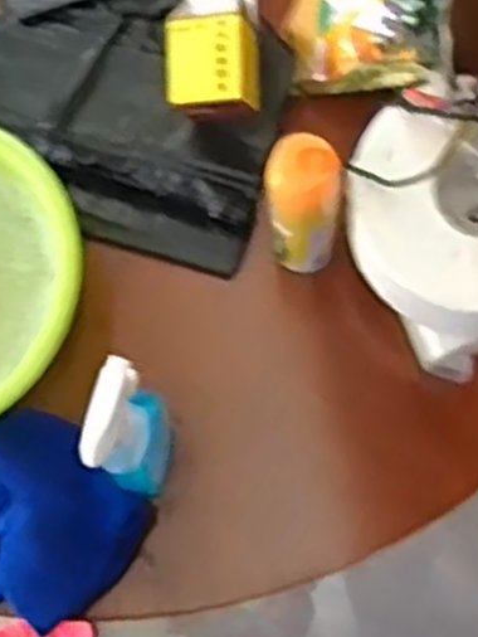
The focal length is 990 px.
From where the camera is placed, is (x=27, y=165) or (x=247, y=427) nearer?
(x=27, y=165)

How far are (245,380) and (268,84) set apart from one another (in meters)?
0.334

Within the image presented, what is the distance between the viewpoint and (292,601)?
1656mm

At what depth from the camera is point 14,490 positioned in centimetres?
96.4

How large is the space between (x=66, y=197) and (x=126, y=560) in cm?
36.1

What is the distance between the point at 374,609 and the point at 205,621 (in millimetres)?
444

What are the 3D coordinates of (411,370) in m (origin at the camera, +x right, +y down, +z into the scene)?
(0.181, 0.054, 1.037)

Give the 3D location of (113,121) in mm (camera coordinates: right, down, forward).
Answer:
(-135, -213, 1071)

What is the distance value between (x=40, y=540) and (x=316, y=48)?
0.559 meters

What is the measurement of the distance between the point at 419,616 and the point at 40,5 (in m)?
1.257

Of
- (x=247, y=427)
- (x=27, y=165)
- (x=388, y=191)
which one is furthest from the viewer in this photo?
(x=247, y=427)

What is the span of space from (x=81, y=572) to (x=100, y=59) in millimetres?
540

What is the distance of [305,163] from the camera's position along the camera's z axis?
33.50 inches

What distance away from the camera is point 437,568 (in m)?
1.757

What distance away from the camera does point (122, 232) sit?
101.6cm

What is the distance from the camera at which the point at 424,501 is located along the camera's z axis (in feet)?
3.369

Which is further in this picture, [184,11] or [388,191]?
[184,11]

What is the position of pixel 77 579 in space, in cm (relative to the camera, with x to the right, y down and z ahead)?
(-15.2, 24.6, 94.8)

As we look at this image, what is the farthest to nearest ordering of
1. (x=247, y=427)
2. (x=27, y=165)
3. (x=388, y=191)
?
(x=247, y=427) > (x=27, y=165) > (x=388, y=191)

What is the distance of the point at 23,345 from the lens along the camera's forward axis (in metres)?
0.954

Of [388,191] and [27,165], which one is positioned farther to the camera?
[27,165]

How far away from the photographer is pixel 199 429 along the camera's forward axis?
1.163 m

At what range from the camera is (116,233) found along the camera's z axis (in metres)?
1.019
